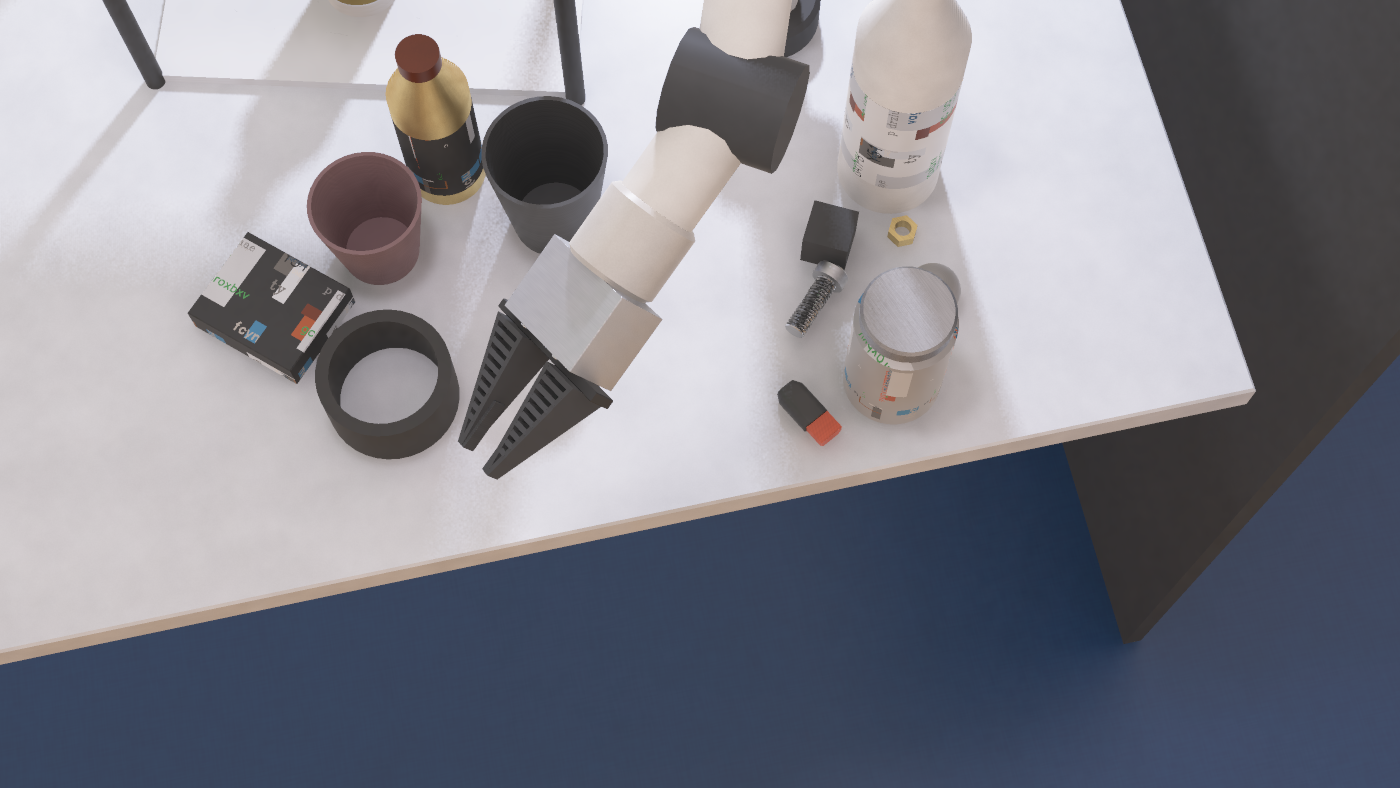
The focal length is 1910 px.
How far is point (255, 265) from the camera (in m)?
1.372
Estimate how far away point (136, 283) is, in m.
1.395
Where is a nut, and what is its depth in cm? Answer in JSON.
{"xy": [902, 223], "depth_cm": 140.7}
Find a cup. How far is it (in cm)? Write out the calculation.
Position in the image: (368, 215)
Edge pixels: (364, 152), (364, 281)
Span in the image = 281 − 152 = 129 px
Real span ≈ 9.1 cm
Depth = focal length × real span / span in the image = 1910 × 9.1 / 129 = 134.7 cm
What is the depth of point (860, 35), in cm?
125.1
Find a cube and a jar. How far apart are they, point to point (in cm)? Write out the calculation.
Cube: at (829, 234), depth ≈ 137.3 cm
Jar: at (900, 345), depth ≈ 123.9 cm
Offset in the image plane ≈ 9.1 cm
Depth offset = 137.3 − 123.9 = 13.4 cm
Total distance = √(offset in the image plane² + depth offset²) = √(9.1² + 13.4²) = 16.2 cm
